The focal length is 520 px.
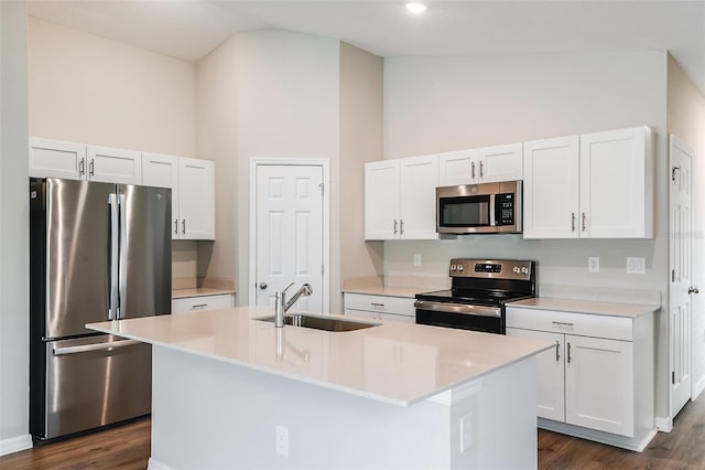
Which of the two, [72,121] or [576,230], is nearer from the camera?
[576,230]

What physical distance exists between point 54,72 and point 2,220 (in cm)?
164

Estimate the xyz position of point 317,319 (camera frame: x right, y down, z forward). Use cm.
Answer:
(-20, 49, 302)

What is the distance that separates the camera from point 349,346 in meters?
2.17

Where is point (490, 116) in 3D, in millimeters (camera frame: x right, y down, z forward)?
(1182, -1013, 4457)

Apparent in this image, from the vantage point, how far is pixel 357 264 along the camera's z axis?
4.92 m

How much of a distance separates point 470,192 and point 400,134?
124cm

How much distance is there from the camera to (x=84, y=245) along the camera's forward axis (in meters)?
3.58

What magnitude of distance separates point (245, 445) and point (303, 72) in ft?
11.0

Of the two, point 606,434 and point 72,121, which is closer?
point 606,434

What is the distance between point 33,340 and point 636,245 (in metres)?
4.19

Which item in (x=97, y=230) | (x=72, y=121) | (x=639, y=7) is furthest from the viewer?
(x=72, y=121)

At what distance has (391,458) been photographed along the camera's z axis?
1.88 meters

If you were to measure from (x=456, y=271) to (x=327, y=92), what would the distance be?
1.98 metres

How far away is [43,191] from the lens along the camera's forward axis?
3467mm

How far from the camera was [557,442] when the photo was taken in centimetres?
342

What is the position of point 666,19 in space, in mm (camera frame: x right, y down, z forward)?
(1925, -1318, 3189)

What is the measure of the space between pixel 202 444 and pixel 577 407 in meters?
2.38

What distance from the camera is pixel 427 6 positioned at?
11.4ft

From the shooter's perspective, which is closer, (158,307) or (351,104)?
(158,307)

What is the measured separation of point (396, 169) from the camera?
473cm

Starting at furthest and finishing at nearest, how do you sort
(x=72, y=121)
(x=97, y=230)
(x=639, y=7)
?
(x=72, y=121) → (x=97, y=230) → (x=639, y=7)

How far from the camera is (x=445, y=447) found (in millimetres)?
1707
